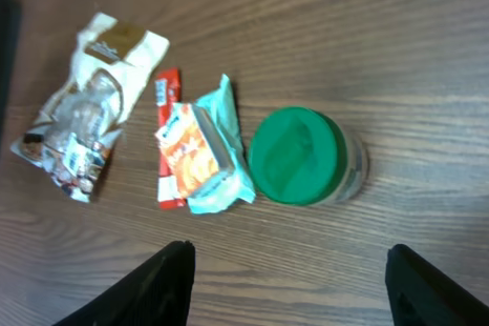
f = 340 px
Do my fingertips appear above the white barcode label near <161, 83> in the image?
No
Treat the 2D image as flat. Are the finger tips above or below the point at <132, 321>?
Above
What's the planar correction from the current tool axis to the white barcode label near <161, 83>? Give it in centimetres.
15.5 centimeters to the left, 3.9 centimeters down
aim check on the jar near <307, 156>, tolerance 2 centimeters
No
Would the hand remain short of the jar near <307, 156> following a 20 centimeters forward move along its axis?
No
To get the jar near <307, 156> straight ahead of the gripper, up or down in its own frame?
Down
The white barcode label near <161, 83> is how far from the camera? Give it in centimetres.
Around 39.7 centimeters
